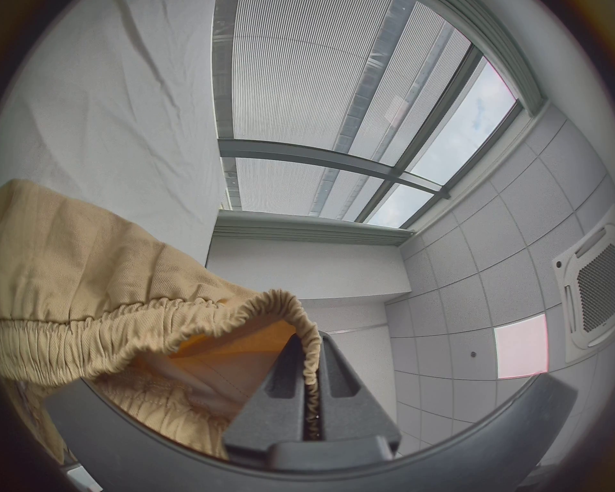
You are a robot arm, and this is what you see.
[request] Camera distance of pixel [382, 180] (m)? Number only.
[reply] 1.63
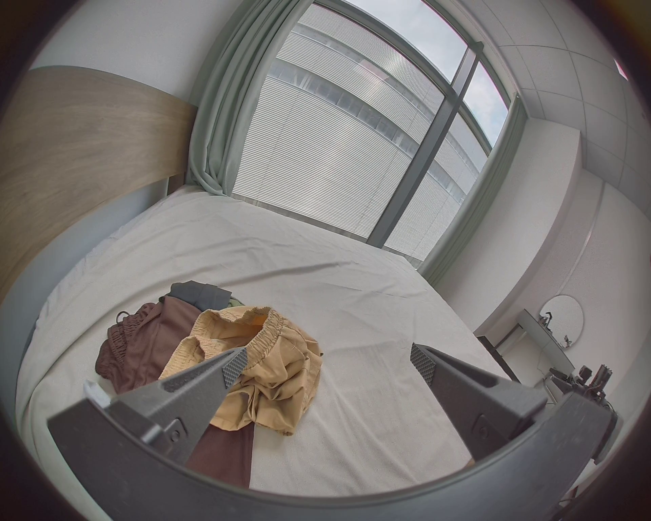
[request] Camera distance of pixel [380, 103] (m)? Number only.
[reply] 1.00
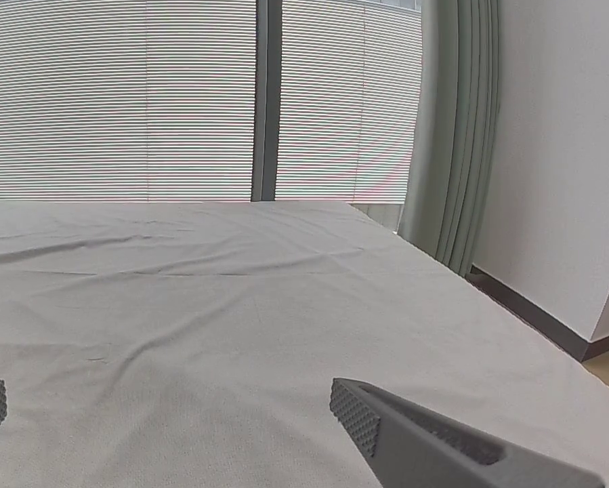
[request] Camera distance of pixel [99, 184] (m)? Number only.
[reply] 1.33
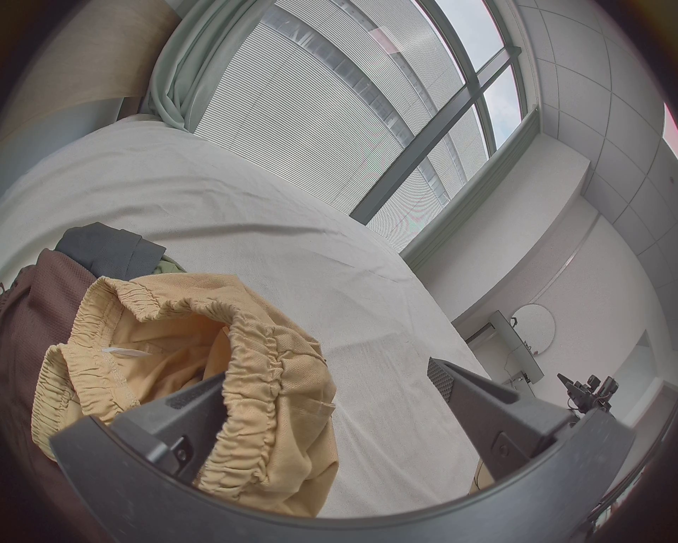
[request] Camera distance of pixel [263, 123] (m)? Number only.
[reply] 0.78
